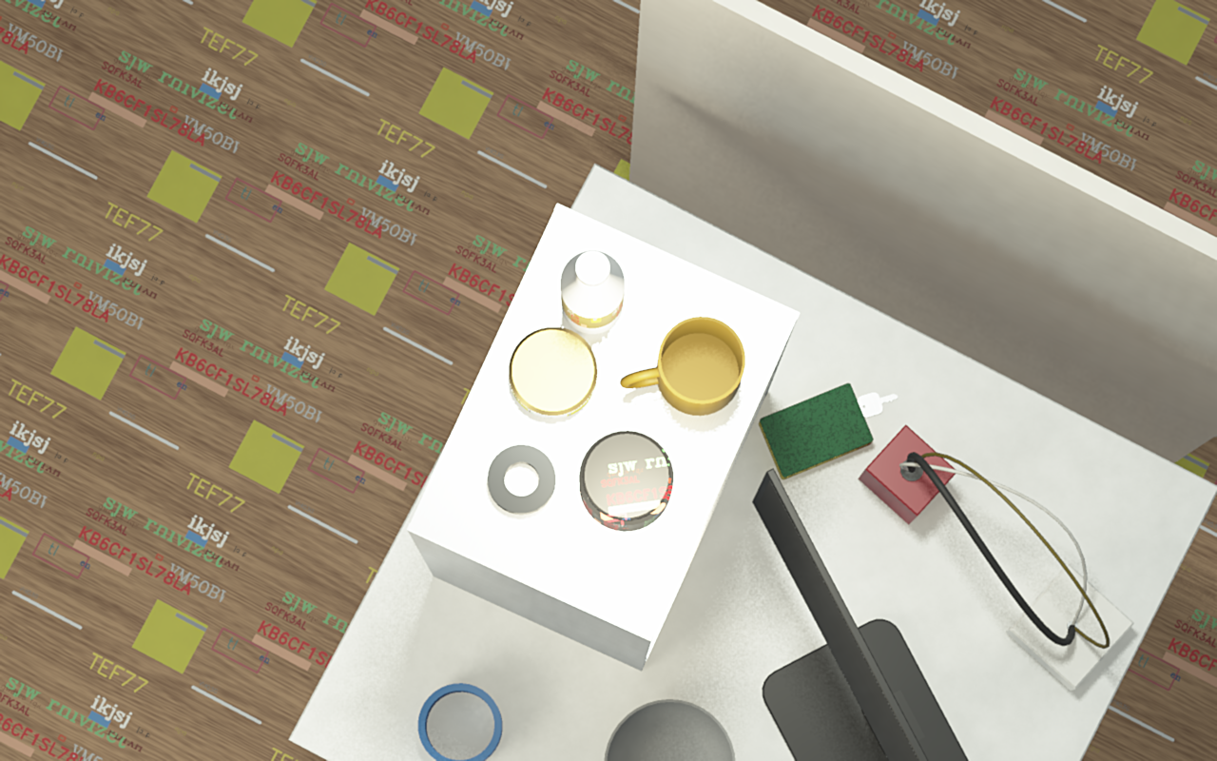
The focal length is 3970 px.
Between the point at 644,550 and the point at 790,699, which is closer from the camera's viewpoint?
the point at 644,550

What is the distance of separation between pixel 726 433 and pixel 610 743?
0.683 meters

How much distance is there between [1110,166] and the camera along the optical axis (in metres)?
5.308

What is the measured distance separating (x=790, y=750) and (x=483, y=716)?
34.1 centimetres

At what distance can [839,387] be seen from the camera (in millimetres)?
4393

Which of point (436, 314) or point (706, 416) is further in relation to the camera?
point (436, 314)

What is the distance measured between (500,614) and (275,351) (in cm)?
97.8

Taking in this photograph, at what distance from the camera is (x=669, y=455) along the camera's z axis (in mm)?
3767

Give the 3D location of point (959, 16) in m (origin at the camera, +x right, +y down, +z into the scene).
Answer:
(0.472, -0.489, 5.331)

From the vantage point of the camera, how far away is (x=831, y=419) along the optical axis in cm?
438.9

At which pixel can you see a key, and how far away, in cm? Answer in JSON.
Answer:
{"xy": [874, 403], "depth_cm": 442.6}

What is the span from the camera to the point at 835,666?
438.5 cm

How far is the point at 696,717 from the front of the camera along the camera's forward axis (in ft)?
14.326

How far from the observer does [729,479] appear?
14.495 ft

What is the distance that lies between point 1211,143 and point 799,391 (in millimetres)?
1115

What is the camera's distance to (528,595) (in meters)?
3.919

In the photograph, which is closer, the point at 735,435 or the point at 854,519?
the point at 735,435

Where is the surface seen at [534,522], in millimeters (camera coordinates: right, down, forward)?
(-70, 135, 3759)
